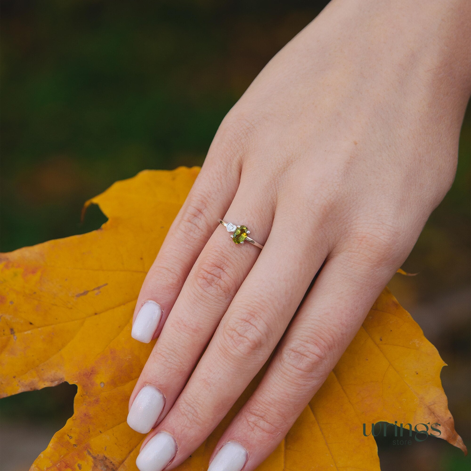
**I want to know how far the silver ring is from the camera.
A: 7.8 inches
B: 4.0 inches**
A

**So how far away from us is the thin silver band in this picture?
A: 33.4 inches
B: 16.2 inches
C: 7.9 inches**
C

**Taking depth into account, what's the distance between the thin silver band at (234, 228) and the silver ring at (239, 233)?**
0.1 inches

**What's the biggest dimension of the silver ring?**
0.7 inches

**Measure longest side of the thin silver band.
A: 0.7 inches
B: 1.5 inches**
A

